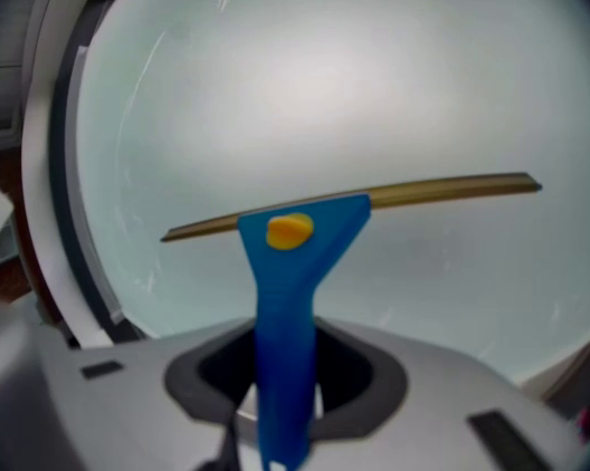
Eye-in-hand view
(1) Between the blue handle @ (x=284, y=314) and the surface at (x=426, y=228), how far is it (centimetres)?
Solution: They're about 11.0cm apart.
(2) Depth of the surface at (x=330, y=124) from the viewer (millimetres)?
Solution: It's about 101mm away.
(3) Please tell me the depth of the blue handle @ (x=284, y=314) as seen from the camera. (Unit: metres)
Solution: 0.081m.
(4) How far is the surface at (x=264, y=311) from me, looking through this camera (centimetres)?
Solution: Somewhere near 8.4cm.
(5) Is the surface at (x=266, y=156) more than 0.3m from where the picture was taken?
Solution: No.
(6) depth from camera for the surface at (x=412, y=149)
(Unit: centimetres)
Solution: 9.1cm, roughly.
